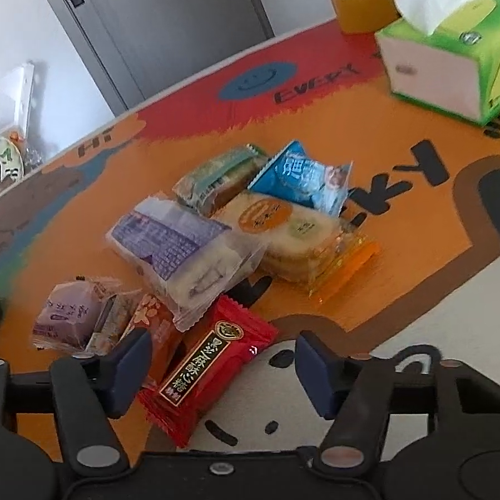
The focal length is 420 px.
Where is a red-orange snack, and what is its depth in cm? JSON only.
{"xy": [232, 336], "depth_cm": 18.8}
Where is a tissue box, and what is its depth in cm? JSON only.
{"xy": [486, 53], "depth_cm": 20.6}
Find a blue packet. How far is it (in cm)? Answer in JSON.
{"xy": [291, 176], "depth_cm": 23.6}
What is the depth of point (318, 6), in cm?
129.1
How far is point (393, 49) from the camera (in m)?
0.270
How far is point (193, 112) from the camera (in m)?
0.447
